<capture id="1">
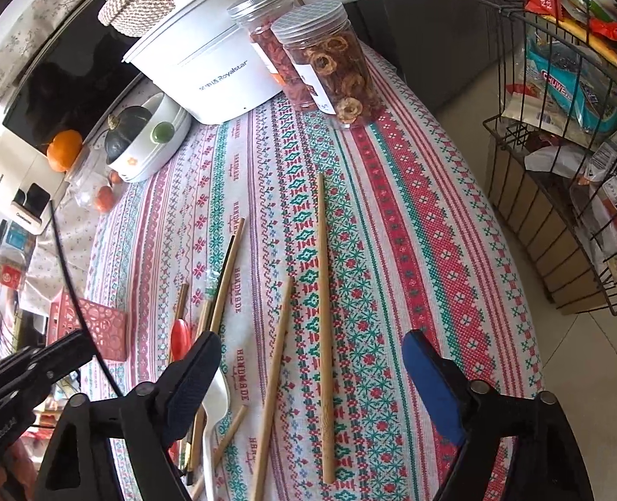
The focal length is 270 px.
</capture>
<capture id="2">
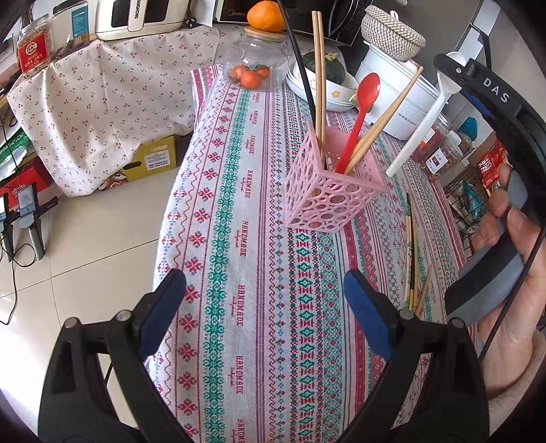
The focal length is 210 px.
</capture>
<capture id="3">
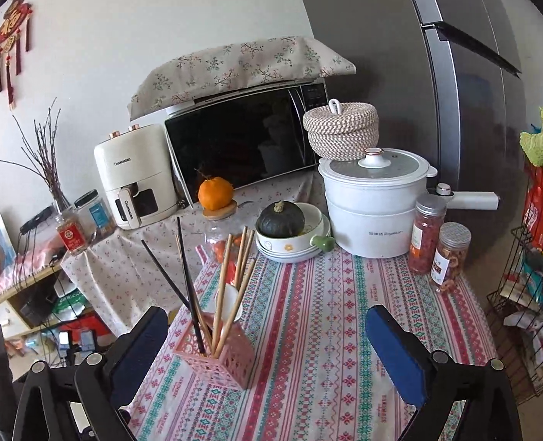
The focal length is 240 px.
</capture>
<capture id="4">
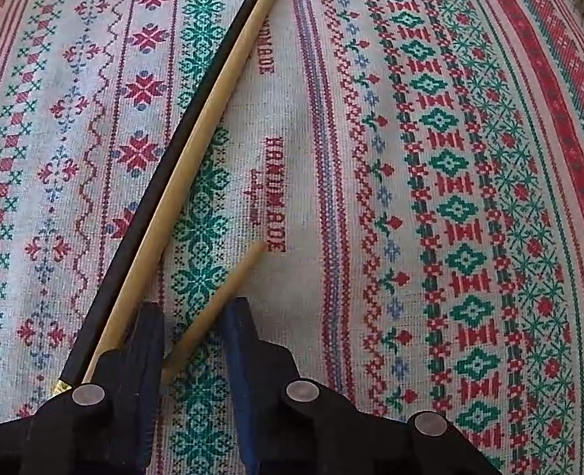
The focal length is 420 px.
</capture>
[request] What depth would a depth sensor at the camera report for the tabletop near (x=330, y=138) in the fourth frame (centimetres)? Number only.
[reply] 14.6
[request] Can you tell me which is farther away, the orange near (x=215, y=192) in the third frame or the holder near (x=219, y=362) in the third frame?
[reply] orange
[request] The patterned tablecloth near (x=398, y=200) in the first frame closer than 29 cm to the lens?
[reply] yes
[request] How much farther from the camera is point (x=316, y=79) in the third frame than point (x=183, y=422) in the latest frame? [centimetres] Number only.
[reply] 45.4
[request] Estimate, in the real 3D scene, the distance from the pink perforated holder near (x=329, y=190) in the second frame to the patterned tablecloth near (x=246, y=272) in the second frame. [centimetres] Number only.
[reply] 11.1
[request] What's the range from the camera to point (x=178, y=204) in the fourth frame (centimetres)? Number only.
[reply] 13.2
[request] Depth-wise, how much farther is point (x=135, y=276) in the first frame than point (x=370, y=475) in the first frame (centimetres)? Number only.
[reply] 17.6
